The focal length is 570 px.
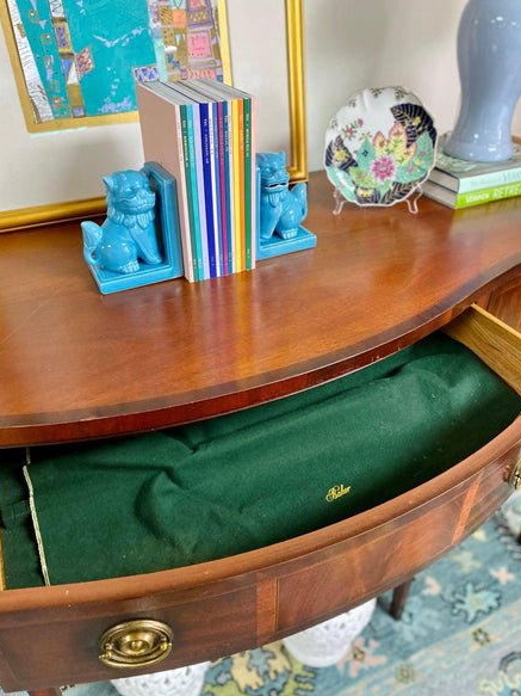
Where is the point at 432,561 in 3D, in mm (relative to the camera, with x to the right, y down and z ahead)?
(189, 235, 630)

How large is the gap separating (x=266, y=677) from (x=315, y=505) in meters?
0.54

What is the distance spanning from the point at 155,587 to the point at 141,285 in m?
0.40

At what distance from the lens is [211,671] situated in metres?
0.99

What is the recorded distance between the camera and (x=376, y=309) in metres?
0.70

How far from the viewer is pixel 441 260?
0.80 metres

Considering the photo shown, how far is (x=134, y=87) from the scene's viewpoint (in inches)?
33.4

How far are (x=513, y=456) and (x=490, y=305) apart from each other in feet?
1.07

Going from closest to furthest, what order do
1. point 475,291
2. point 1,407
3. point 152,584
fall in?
point 152,584
point 1,407
point 475,291

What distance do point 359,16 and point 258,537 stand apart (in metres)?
0.90

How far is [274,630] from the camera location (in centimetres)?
56

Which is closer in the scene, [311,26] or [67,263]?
[67,263]

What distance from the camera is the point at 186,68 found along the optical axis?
2.87ft

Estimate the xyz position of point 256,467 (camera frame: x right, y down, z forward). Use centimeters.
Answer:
(0, 13, 64)

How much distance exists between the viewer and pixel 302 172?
1.00 meters

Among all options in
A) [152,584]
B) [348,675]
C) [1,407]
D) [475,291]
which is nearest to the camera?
[152,584]

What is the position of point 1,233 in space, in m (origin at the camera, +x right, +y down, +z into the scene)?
(-0.38, -0.17, 0.85)

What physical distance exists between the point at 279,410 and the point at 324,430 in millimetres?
77

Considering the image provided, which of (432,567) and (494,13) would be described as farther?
(432,567)

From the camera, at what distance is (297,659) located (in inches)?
39.0

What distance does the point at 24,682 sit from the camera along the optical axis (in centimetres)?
53

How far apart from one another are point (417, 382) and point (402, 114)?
436 millimetres

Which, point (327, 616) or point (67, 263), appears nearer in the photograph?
point (327, 616)
